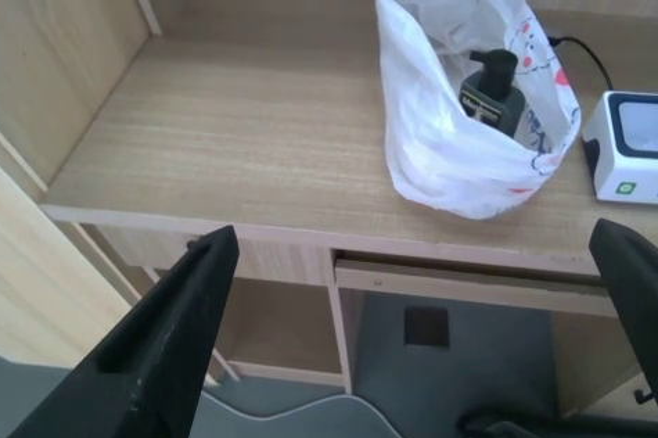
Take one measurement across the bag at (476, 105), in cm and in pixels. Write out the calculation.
True size ≈ 19.1 cm
Opposite edges: (387, 112), (575, 99)
Size in the image = √((575 − 387)² + (112 − 99)²) = 188 px
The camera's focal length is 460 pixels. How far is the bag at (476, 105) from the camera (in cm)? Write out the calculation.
Distance = focal length × true size ÷ size in the image = 460 × 19.1 ÷ 188 = 46.7 cm
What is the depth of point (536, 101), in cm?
49.8
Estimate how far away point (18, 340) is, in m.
0.91
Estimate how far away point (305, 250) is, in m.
0.54
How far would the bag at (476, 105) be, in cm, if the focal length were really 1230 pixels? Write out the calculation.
Distance = focal length × true size ÷ size in the image = 1230 × 19.1 ÷ 188 = 125.0 cm
